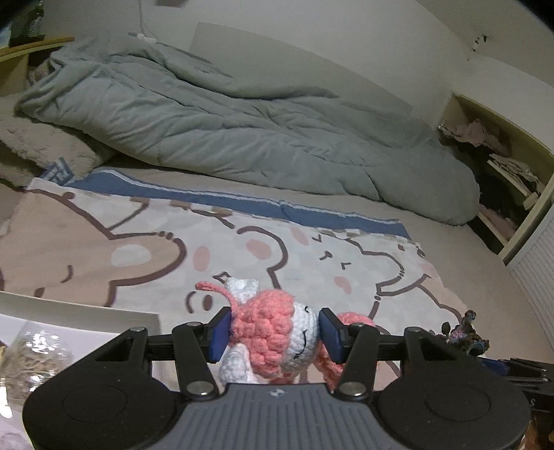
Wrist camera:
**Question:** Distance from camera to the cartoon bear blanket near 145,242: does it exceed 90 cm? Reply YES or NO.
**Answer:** NO.

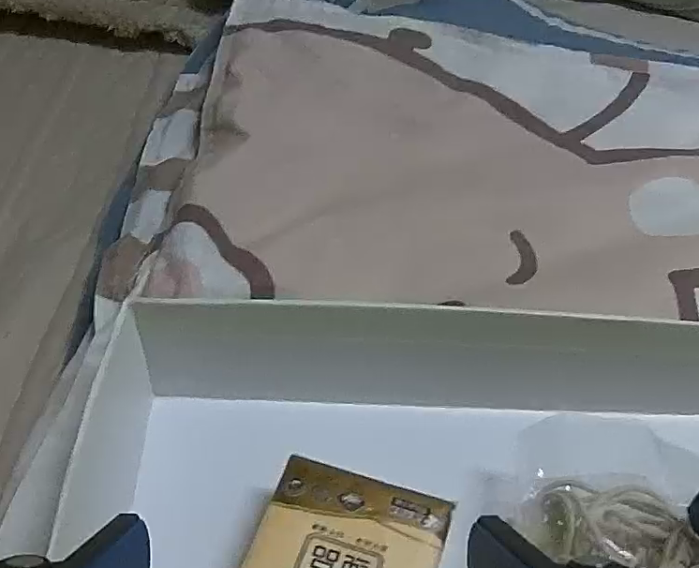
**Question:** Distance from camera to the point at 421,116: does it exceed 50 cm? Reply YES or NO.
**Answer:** NO.

